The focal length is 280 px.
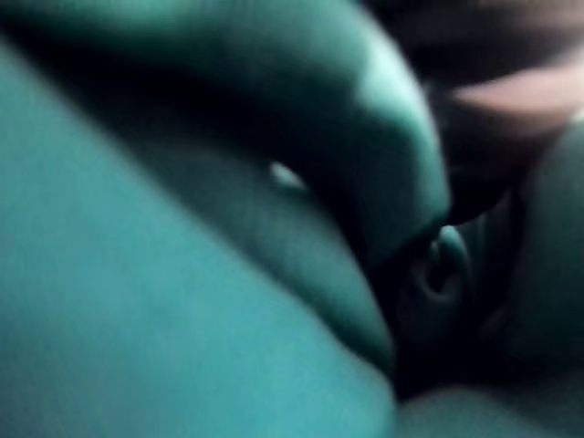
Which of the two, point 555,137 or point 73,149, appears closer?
point 73,149

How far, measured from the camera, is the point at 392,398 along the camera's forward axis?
0.056 m

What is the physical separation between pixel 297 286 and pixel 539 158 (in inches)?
2.51

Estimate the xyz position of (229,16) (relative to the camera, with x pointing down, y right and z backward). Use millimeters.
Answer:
(-32, -11, -41)

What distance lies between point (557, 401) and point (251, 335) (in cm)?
5.6

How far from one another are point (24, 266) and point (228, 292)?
0.083 feet

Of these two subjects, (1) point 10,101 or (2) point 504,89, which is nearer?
(1) point 10,101

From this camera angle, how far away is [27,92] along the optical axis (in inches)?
1.45

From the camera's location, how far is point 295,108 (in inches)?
1.94

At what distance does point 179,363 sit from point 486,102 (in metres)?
0.086

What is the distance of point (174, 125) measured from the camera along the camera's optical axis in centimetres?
5.1

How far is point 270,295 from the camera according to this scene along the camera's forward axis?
0.164 ft

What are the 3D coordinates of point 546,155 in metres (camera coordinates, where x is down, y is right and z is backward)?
(-0.016, 0.056, -0.062)

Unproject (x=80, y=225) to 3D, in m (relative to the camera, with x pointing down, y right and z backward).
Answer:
(0.000, -0.030, -0.038)

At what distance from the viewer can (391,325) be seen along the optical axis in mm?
89

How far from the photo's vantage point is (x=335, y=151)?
0.056m

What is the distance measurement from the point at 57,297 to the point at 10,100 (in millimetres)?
27

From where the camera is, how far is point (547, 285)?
58mm

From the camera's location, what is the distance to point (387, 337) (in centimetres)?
6.4

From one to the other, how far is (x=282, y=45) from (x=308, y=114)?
0.011 m
